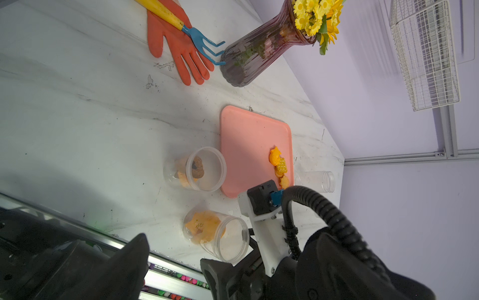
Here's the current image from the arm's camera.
- Tell me how far the end effector's fingertips are from the cookies at 203,226. Report lengths in cm. Roughly is fine.
- Around 23 cm, I'd say.
